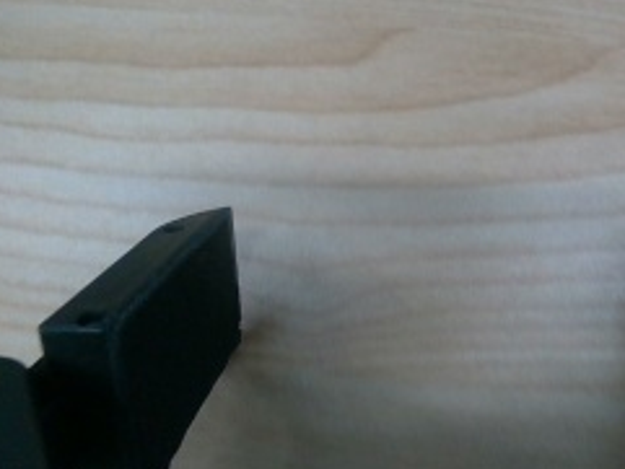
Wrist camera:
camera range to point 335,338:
10 centimeters
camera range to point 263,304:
11 centimeters
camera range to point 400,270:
11 centimeters
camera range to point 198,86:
14 centimeters
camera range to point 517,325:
10 centimeters
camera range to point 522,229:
11 centimeters
